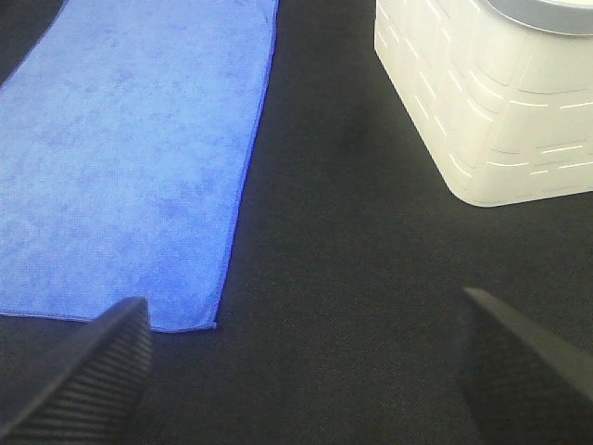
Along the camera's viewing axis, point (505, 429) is 3.8 inches out.
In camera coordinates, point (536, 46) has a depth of 11.9 inches.
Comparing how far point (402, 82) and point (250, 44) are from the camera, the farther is point (250, 44).
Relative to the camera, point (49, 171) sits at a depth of 18.9 inches.
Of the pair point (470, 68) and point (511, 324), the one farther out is point (470, 68).
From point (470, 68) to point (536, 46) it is 2.4 inches.
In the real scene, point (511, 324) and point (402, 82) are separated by 17.9 inches, point to point.
